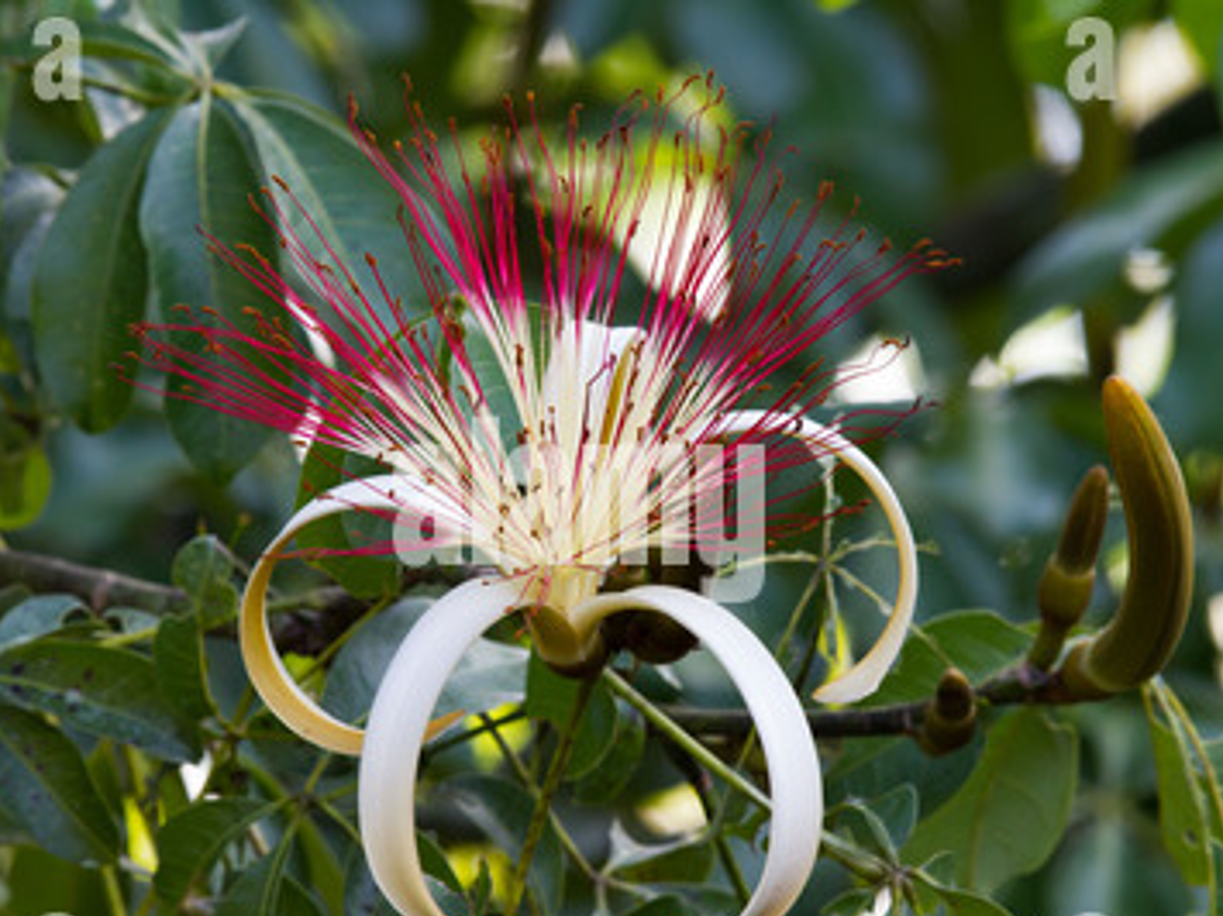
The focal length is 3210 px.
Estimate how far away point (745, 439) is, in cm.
87.6
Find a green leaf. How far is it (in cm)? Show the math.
Pixel: (191, 273)
Opposite edges: (198, 101), (215, 480)
Size in pixels = √((215 − 198)² + (480 − 101)²) = 379 px
Real size ≈ 11.7 cm
Distance = focal length × real size ÷ size in pixels = 3210 × 11.7 ÷ 379 = 99.1 cm
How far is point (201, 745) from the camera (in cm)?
94.8
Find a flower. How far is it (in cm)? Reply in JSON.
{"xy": [563, 421], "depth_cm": 87.0}
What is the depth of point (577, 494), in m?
0.861
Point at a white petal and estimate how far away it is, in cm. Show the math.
Pixel: (408, 738)
Opposite edges: (394, 903), (446, 594)
Size in pixels = √((446 − 394)² + (903 − 594)²) = 313 px
Real size ≈ 7.6 cm
Distance = focal length × real size ÷ size in pixels = 3210 × 7.6 ÷ 313 = 77.9 cm
